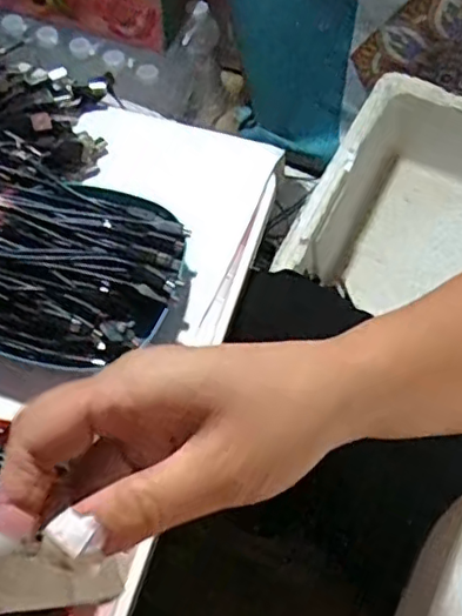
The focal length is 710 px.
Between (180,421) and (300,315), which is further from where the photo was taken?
(300,315)

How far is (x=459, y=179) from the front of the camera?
3.043 feet

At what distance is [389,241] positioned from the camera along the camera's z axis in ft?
3.006

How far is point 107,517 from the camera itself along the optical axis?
0.232m

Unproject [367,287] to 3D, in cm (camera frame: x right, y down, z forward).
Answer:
(17.6, -2.7, 90.2)

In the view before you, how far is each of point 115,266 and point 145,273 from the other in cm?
2.0

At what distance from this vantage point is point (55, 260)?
1.516 feet

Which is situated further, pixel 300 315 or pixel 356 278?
pixel 356 278

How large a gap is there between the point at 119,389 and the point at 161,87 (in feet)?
3.051

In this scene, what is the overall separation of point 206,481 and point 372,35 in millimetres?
775

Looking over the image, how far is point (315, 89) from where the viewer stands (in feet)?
3.134

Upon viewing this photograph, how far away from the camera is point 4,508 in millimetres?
253

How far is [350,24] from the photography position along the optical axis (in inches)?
34.05

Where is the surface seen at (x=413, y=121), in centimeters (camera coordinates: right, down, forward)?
(23.1, -23.7, 87.0)

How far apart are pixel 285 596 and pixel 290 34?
67.0 centimetres

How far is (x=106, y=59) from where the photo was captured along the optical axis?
1.017 m

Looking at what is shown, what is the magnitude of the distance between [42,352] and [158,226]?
11.3 centimetres

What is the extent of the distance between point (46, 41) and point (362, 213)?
1.742 feet

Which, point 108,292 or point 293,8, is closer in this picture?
point 108,292

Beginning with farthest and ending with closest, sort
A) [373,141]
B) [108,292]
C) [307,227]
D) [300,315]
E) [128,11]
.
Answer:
[128,11], [373,141], [307,227], [300,315], [108,292]

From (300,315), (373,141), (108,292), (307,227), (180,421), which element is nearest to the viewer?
(180,421)

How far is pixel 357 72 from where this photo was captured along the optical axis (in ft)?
3.042

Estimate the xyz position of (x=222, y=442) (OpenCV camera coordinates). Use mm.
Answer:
(-2, 46, 246)
